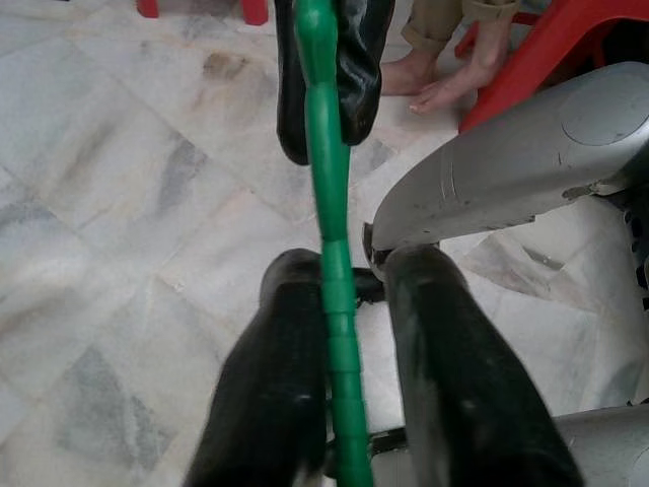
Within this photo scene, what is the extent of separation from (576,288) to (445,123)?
0.51 m

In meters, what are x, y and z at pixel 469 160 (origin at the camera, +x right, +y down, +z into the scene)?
(0.111, -0.063, 0.334)

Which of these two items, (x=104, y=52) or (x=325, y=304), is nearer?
(x=325, y=304)

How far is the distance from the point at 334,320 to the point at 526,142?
26.8 centimetres

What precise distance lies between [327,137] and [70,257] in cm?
95.2

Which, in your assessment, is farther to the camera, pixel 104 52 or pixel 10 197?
pixel 104 52

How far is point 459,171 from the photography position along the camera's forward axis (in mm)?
343

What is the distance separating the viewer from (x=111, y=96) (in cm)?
99.1

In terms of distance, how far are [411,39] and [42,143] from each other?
0.93 m

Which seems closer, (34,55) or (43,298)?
(43,298)

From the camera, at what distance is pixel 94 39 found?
104.1cm

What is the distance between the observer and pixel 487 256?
39.57 inches

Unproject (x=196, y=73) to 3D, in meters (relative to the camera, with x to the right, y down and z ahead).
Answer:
(-0.338, -0.414, 1.029)

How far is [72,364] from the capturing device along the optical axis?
78.7 centimetres

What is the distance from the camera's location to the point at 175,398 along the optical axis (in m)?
0.78

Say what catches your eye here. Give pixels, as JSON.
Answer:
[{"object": "hanger", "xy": [331, 204]}]

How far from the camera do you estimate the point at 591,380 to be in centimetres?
92.3

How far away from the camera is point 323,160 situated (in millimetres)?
80
